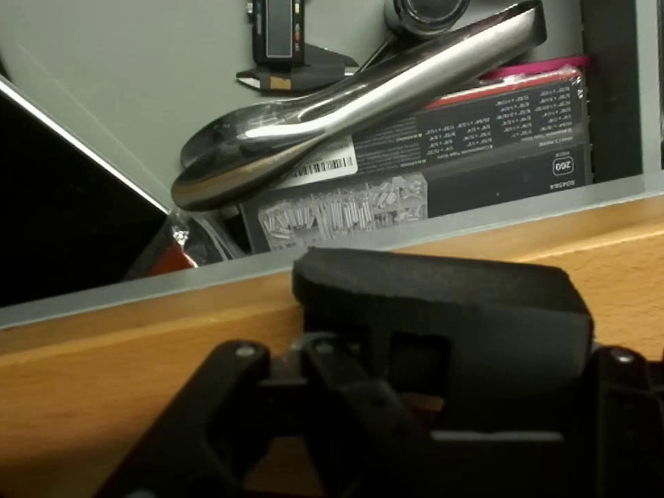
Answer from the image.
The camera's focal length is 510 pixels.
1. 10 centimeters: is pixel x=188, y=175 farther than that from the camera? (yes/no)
yes
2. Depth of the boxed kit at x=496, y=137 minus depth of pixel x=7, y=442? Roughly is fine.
8 centimeters more distance.
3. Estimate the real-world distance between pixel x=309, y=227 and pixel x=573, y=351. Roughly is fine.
21 centimeters or so.
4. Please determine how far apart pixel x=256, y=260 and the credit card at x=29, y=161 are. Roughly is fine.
I'd need a view that shows the credit card, and this one doesn't.
